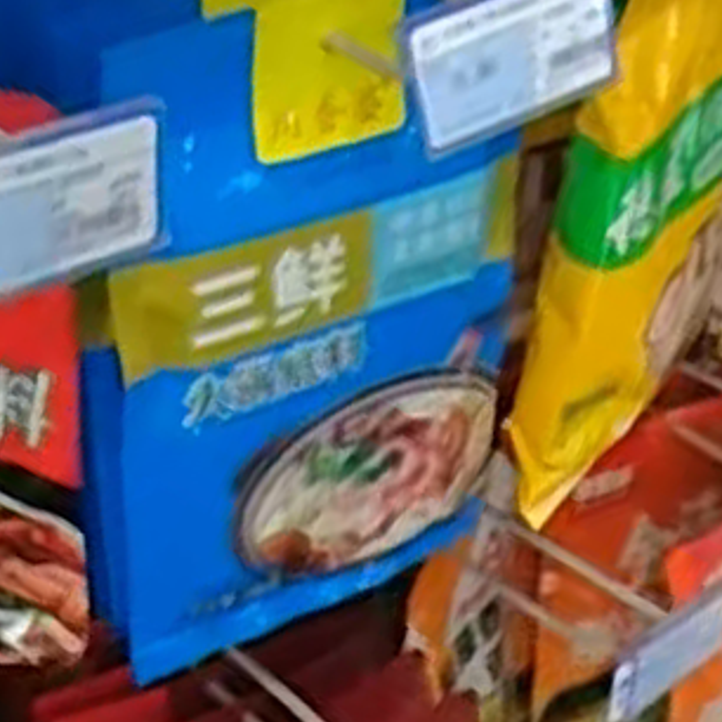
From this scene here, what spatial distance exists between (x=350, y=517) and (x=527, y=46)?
0.836 ft

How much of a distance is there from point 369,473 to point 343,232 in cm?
11.9

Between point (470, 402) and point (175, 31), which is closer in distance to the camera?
point (175, 31)

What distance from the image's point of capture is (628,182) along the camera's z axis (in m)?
0.646

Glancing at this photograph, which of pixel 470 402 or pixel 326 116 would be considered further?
pixel 470 402

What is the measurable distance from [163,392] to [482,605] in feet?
1.371

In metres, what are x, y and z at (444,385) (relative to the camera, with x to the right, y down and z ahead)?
(0.036, 0.011, 0.698)

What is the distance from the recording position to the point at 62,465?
625 mm

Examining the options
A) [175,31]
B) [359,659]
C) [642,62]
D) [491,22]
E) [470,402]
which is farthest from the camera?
[359,659]

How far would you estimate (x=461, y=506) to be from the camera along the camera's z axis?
746mm

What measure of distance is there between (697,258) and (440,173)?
0.566 ft

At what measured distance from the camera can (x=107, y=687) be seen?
31.60 inches

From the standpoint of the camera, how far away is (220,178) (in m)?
0.580

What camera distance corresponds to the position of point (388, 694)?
83.0cm

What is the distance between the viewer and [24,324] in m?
0.602

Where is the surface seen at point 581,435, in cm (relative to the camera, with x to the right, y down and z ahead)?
(9.8, 3.4, 72.4)

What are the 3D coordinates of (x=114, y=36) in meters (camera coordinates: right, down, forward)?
(-0.082, -0.107, 0.539)

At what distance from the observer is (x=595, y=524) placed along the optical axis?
1.006 metres

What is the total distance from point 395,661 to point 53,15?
0.420m

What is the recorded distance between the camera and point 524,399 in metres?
0.709

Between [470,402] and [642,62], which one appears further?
[470,402]

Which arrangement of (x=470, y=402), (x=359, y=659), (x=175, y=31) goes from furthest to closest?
(x=359, y=659) → (x=470, y=402) → (x=175, y=31)

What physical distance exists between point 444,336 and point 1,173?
1.025 ft
